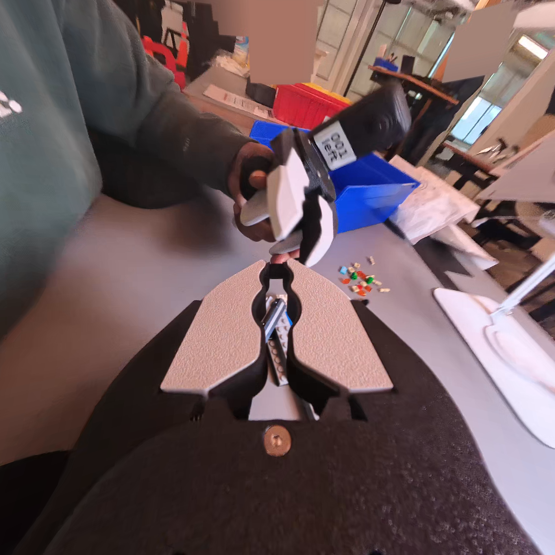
(1) Depth estimate for the table at (150, 270), please. Measure in mm. Roughly is fine. Digits only.
Solution: 236
(2) Can you tell me which is farther away, pixel (532, 338) or pixel (327, 376)?
Solution: pixel (532, 338)
(3) How far is pixel (306, 169) from me, looking through this camera (mm)? Roughly is fine. Digits only.
Solution: 204
(4) Give the 3D distance separating pixel (306, 169) and the table at (150, 270). Measure in mm. Roughly is fine. Digits only.
Solution: 180
(5) does pixel (47, 481) sit closer to the lens than pixel (510, 214) does
Return a boolean.
Solution: True
